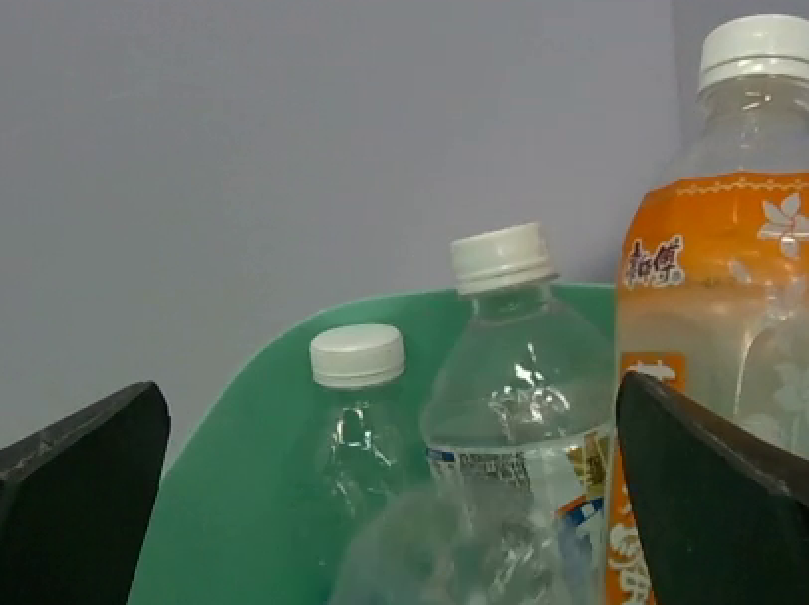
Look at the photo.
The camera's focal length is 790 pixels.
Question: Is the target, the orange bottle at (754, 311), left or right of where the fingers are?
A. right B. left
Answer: A

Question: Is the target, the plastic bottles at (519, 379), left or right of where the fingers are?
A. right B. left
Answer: A

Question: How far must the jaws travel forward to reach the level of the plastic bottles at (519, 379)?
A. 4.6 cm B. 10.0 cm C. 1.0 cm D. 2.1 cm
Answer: A

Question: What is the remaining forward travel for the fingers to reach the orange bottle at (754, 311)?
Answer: 2.2 cm.

